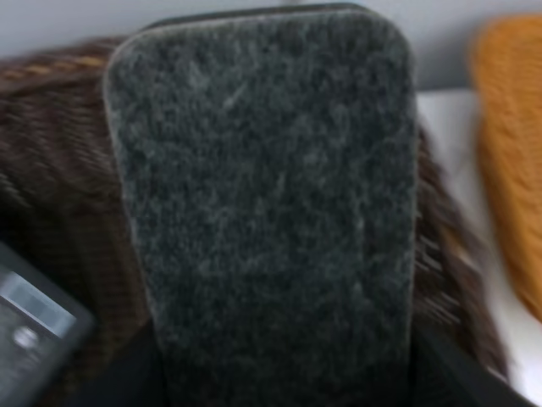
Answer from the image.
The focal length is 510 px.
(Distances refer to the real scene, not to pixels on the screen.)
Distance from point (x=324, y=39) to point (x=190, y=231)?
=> about 3.6 cm
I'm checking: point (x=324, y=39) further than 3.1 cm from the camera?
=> yes
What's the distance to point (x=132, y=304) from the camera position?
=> about 30.7 cm
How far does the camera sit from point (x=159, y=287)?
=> about 8.6 cm
